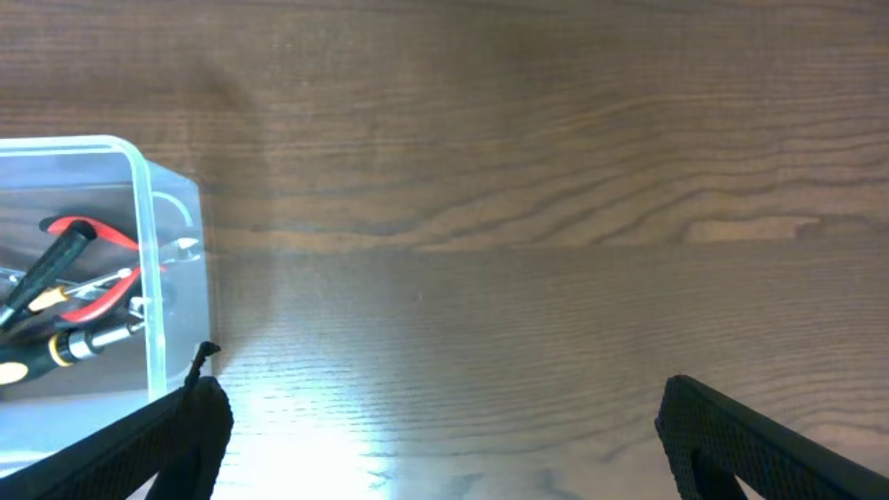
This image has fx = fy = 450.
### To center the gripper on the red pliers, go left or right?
left

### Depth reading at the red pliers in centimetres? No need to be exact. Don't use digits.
thirty-three centimetres

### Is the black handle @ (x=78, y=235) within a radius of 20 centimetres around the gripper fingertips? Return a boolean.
false

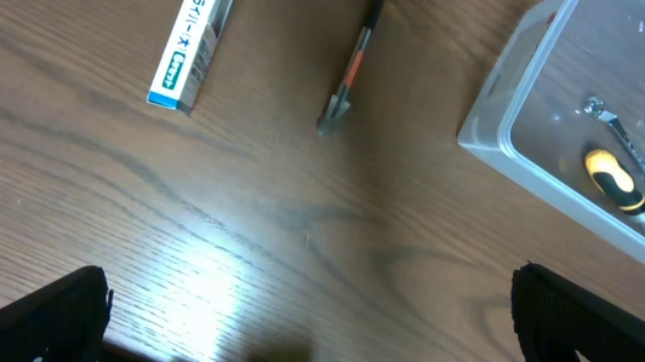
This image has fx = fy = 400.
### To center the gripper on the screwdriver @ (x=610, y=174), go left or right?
right

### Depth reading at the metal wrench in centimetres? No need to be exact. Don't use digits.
forty-one centimetres

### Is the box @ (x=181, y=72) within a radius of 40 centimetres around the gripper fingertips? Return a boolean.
true

